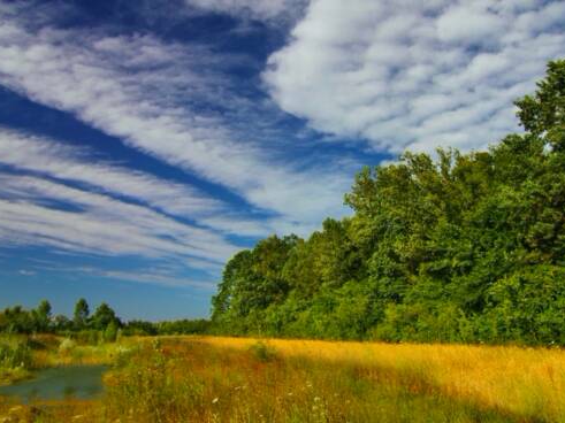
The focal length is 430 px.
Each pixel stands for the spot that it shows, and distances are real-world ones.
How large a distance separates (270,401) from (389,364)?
7239mm

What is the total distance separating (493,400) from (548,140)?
20.7 metres

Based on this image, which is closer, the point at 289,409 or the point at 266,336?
the point at 289,409

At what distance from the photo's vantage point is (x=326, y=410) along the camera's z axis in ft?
20.1

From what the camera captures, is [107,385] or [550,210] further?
[550,210]

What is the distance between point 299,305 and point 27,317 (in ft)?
83.2

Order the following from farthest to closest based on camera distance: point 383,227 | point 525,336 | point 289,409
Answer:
point 383,227
point 525,336
point 289,409

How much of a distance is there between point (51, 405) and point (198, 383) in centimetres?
437

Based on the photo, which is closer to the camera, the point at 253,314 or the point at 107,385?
the point at 107,385

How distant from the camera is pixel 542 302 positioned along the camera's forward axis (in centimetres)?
1802

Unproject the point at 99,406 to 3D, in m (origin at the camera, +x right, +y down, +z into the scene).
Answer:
(-4.17, 4.48, 10.27)

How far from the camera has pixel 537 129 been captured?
26.6 meters

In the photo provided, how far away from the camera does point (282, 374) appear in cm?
1091

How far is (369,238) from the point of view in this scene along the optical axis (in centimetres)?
3952

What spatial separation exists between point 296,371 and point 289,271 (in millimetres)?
48306

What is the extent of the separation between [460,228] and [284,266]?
36144 millimetres

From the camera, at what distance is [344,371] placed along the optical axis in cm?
1167

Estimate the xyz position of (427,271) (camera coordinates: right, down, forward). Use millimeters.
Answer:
(10478, 4369, 30451)

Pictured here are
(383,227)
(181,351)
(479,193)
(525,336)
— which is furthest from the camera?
(383,227)

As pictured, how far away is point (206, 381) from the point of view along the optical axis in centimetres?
1052

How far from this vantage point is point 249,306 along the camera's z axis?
207ft

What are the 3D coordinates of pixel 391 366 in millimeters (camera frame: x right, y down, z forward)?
(3401, 4803, 13173)

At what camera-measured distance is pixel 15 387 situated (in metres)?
15.6
